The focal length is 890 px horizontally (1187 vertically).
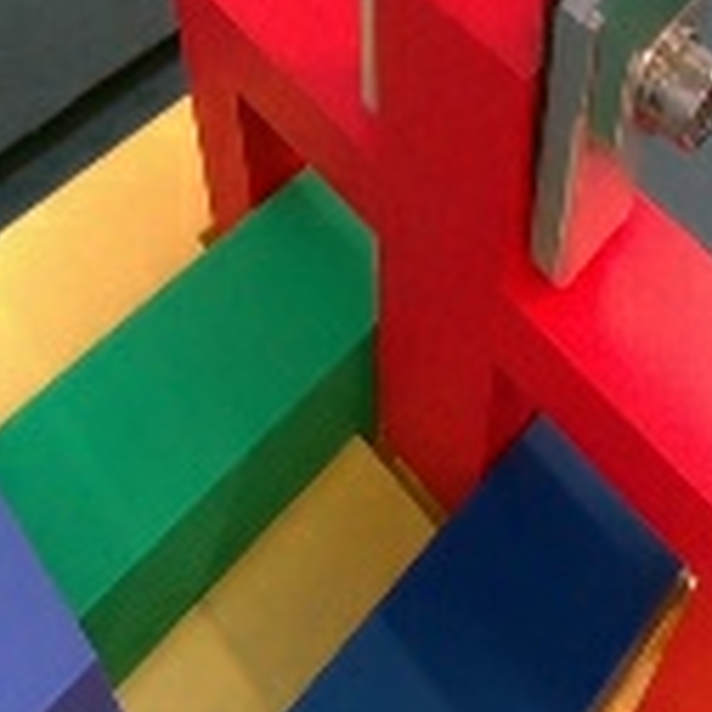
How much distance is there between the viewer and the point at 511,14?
0.121 metres

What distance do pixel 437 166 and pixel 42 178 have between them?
0.222m

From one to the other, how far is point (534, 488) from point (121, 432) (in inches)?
3.23

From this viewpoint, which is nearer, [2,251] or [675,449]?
[675,449]

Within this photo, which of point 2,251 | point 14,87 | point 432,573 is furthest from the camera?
point 14,87

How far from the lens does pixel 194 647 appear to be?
0.189 meters

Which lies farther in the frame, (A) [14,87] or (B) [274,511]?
(A) [14,87]

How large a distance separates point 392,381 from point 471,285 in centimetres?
4.6

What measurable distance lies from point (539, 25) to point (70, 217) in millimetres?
159

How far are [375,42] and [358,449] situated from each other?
87mm

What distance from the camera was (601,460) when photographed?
0.138 metres

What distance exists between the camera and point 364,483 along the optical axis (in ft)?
0.672

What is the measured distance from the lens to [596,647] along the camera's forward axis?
158 mm

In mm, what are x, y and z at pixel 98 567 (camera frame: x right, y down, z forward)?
(-47, 29, 167)

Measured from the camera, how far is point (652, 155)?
0.328 m

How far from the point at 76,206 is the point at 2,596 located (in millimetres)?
145

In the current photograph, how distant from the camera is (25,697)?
0.105 m

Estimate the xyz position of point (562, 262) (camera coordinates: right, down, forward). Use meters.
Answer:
(0.031, -0.010, 0.129)

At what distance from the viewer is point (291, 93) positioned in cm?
16.8

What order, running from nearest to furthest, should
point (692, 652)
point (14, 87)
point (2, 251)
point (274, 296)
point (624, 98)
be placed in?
point (624, 98) → point (692, 652) → point (274, 296) → point (2, 251) → point (14, 87)

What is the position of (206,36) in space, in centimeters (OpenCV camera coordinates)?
(-3.1, -5.0, 18.6)

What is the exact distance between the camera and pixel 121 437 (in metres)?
0.179

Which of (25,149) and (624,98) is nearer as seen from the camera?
(624,98)
